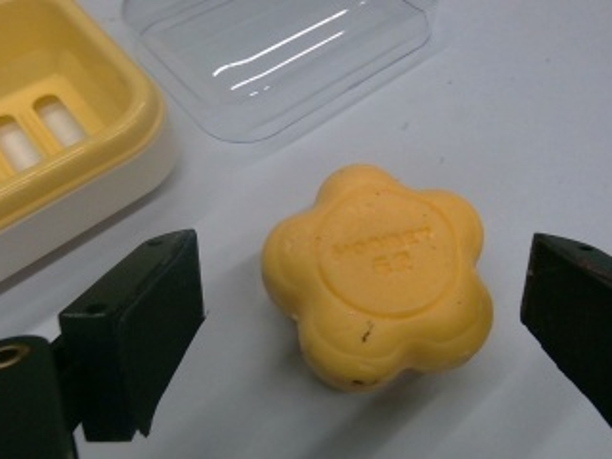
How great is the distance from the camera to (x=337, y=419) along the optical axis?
0.392 ft

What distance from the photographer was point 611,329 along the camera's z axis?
0.224ft

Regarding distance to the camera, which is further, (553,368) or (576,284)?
(553,368)

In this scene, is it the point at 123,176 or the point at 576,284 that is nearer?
the point at 576,284

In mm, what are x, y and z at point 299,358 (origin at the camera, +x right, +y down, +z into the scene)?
(-2, 40, 128)

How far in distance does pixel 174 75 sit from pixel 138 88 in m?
0.060

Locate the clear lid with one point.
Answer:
[285, 58]

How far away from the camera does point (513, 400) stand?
121mm

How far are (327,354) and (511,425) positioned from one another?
0.064 metres

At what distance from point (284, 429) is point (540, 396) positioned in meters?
0.077

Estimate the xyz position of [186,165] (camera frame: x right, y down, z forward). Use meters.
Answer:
(-0.046, -0.025, 0.164)

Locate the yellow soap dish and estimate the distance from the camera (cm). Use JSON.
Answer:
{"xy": [31, 144], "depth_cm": 16.0}

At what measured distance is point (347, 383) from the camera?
100 mm

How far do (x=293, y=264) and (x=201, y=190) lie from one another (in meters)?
0.067

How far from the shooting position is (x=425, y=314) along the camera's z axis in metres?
0.100

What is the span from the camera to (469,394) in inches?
4.82

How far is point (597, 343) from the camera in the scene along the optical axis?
7.1 centimetres

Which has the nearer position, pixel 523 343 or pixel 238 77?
pixel 523 343

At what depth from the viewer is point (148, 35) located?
0.660ft
